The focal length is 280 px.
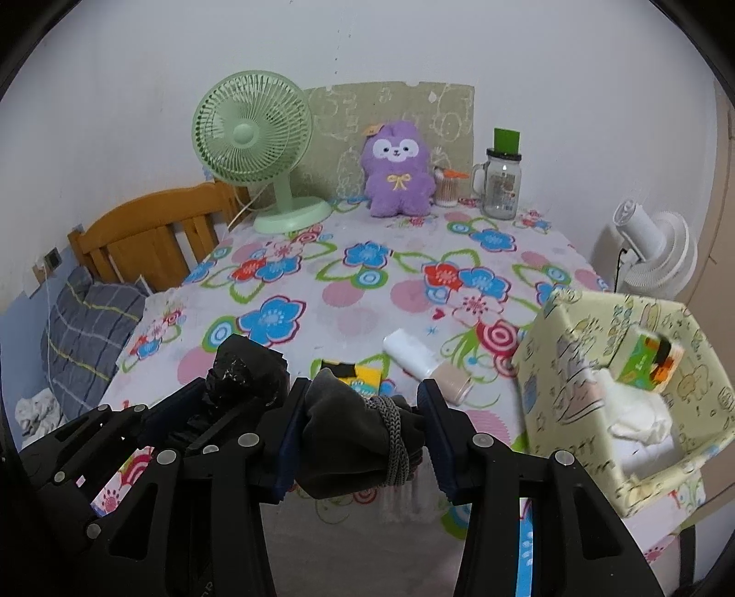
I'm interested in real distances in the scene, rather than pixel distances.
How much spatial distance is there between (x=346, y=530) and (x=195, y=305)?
1.167 ft

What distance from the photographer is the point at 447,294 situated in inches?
13.23

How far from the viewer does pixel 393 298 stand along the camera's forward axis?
0.338 meters

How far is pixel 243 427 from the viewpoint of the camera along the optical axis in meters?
0.116

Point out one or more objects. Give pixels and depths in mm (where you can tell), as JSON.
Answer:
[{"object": "green fan", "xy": [257, 143], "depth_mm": 369}, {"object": "white roll", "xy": [414, 358], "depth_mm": 242}, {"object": "pale green open fabric box", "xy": [574, 368], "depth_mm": 130}, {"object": "white fan", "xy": [657, 248]}, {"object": "purple plush toy", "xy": [400, 170], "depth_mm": 488}, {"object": "glass jar", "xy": [501, 188]}]

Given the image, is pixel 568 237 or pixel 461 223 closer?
pixel 461 223

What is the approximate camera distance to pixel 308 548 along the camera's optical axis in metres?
0.143

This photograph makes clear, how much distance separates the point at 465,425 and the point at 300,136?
1.541 feet

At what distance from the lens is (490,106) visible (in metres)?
0.465

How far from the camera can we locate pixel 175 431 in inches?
4.42

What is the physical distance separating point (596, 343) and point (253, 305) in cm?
39.0

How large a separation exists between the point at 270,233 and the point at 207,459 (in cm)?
51.8

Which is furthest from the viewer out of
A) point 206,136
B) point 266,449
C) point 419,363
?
point 206,136

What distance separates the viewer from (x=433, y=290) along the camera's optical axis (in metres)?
0.346

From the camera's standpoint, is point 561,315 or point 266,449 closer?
point 266,449

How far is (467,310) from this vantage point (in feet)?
1.022

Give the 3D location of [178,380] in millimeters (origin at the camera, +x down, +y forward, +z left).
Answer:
(74, 262, 210)

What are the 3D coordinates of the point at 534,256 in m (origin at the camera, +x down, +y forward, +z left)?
(-0.094, 0.395, -0.275)
